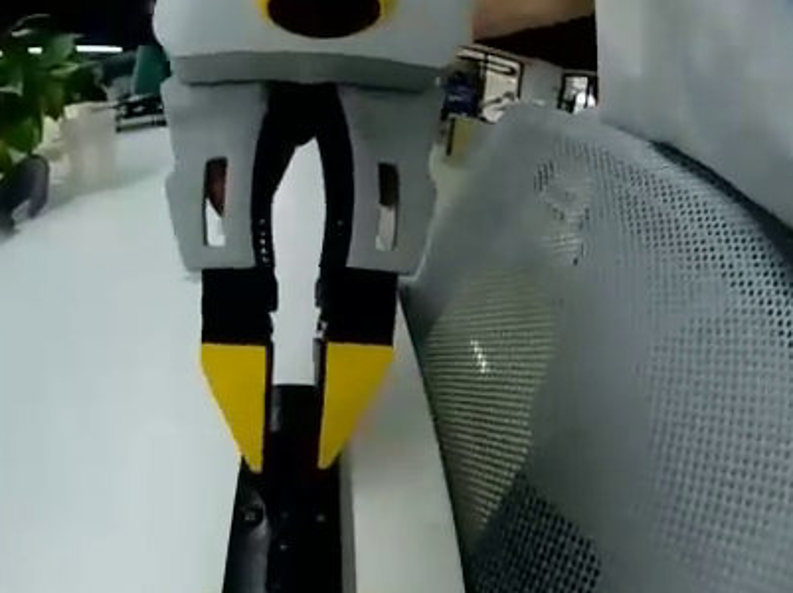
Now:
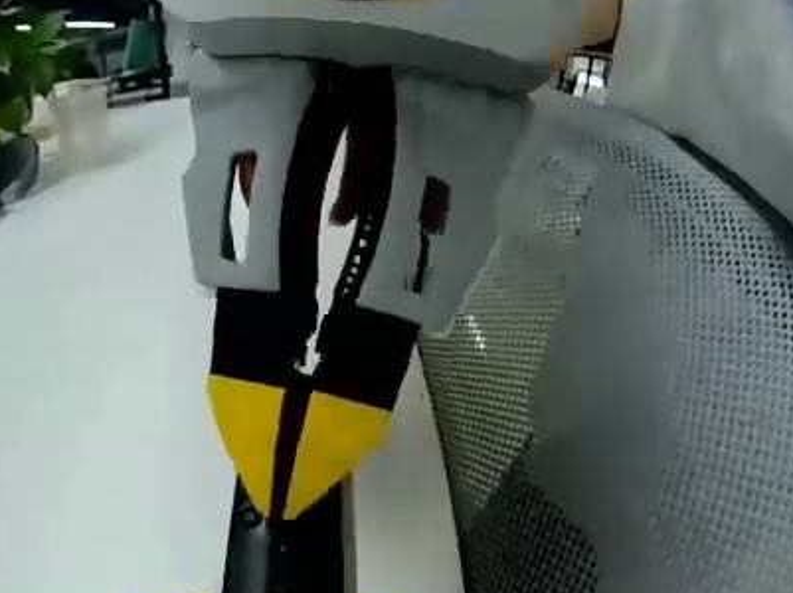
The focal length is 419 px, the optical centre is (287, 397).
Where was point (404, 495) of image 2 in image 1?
[406, 503]
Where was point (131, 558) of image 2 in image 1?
[137, 562]
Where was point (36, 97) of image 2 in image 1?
[46, 119]
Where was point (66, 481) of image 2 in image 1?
[74, 487]
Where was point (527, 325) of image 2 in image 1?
[524, 339]
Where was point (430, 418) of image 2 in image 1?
[431, 430]
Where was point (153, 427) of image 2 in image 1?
[161, 438]
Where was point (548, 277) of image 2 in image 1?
[545, 293]
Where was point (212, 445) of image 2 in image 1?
[219, 455]
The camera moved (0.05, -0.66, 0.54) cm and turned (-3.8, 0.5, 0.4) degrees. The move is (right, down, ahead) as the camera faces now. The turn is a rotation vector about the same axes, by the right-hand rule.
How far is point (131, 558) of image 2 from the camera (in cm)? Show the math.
Match in image 1: (137, 562)
Lens distortion: too large to triangulate
Depth by eye ≈ 13.8 cm
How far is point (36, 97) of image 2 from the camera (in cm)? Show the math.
Match in image 1: (46, 119)
Lens distortion: too large to triangulate
Depth by eye ≈ 41.0 cm
